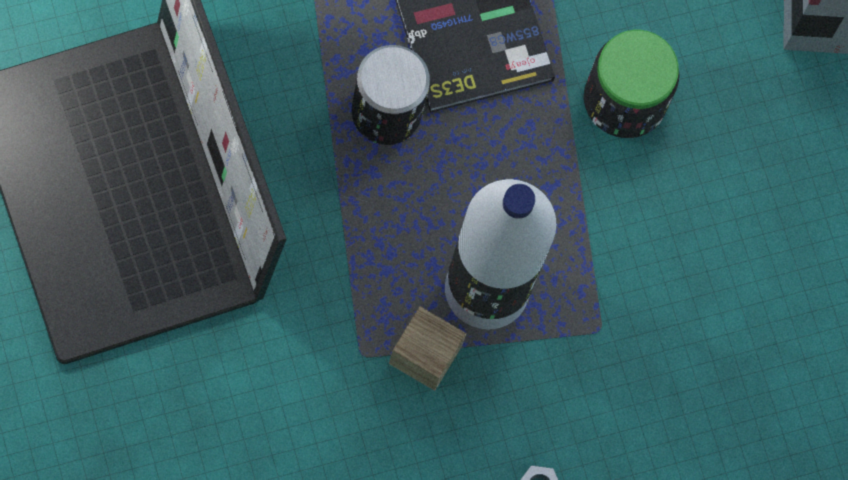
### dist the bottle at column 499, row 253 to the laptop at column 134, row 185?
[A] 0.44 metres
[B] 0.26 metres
A

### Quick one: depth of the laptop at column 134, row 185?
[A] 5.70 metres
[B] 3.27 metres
B

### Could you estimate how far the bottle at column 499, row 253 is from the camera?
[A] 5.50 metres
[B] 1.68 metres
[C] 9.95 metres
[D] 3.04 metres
D

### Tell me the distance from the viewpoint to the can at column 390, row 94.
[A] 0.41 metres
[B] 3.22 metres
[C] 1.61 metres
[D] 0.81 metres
B

